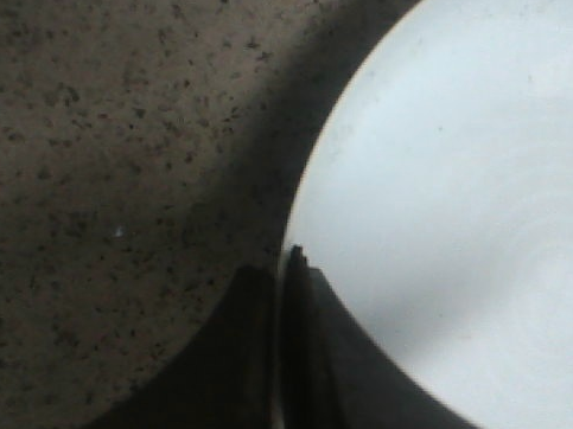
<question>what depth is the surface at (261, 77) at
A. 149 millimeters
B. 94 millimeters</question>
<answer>A</answer>
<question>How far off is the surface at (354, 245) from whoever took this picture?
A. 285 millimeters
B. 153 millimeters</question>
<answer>B</answer>
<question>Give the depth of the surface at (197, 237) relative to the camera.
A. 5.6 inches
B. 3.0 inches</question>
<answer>A</answer>
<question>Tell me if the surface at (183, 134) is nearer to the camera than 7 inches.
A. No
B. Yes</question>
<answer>B</answer>
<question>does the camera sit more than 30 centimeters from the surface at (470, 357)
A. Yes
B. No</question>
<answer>B</answer>
